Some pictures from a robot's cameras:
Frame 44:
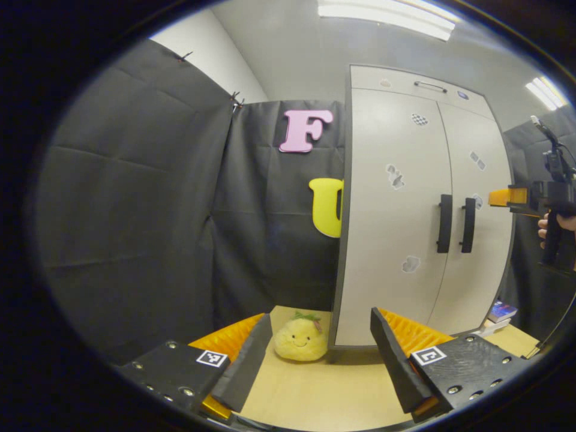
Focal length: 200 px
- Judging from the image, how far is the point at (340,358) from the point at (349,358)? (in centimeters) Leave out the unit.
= 2.7
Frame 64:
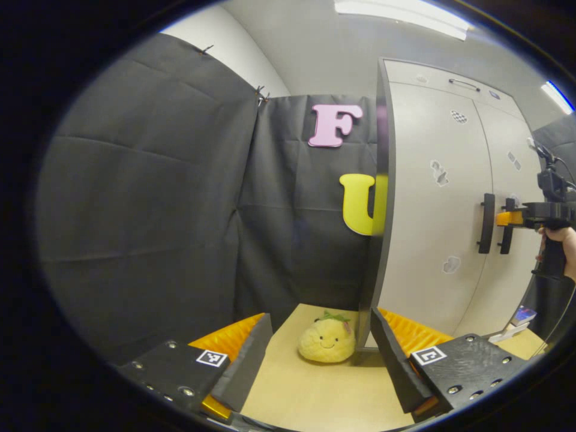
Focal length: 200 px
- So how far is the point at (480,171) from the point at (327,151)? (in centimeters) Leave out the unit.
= 52.8
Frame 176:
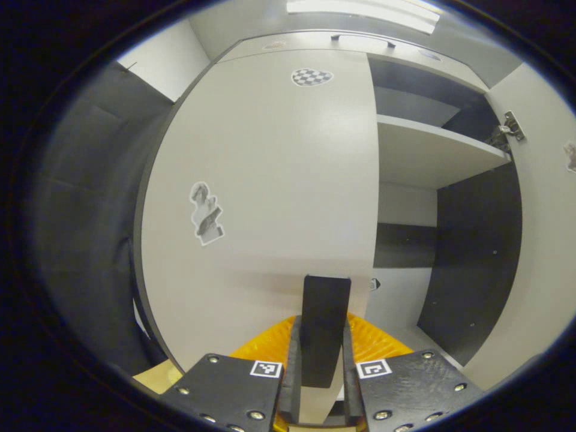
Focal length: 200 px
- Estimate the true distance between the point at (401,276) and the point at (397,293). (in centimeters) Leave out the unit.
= 3.2
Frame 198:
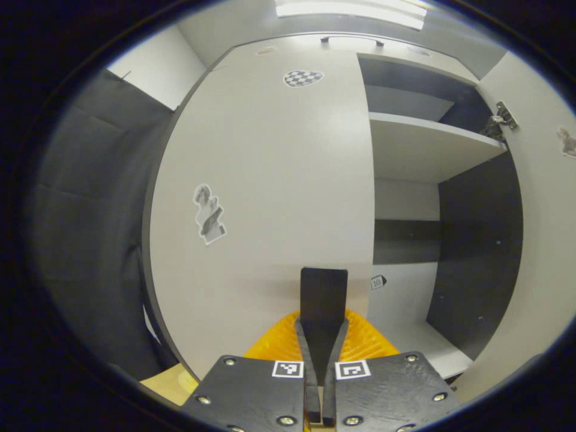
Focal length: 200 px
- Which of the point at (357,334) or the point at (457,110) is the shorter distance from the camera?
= point at (357,334)
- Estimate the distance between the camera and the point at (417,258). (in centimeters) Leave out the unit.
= 23.6
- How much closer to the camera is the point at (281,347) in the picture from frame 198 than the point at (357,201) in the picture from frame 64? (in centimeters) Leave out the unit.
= 54.1
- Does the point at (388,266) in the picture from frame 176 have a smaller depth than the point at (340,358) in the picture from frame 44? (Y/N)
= Y
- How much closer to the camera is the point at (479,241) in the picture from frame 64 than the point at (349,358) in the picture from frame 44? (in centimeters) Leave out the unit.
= 16.8
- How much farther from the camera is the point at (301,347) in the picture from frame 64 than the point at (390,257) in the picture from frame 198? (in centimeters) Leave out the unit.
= 15.3
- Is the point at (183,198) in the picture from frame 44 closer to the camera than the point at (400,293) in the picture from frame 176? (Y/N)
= N
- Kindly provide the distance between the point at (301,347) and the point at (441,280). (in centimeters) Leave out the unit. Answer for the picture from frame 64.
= 39.4
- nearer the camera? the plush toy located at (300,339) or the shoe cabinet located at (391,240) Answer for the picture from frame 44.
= shoe cabinet
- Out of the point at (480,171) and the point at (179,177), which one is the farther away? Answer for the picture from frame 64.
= point at (179,177)
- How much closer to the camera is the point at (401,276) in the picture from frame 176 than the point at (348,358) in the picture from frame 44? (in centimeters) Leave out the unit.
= 15.1
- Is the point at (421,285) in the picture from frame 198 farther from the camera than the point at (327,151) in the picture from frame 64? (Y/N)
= N
